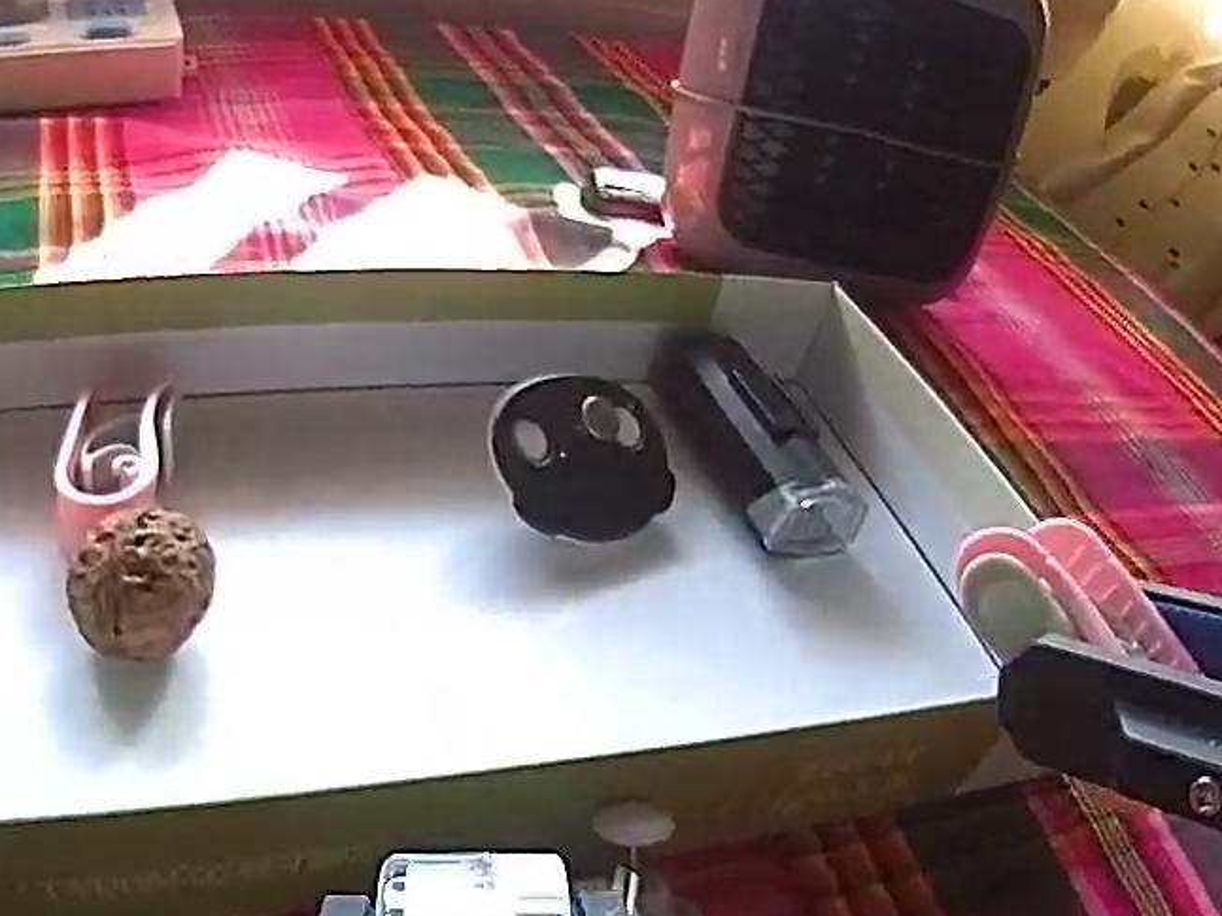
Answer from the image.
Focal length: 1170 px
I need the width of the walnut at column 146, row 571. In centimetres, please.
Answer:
That'd be about 2.9 cm.
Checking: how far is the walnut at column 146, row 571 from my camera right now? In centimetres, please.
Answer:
The walnut at column 146, row 571 sits about 20.5 cm away.
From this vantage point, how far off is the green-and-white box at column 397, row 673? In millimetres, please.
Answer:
Roughly 227 mm from the viewpoint.
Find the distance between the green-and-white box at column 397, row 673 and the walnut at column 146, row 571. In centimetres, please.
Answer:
Close to 5.3 cm.
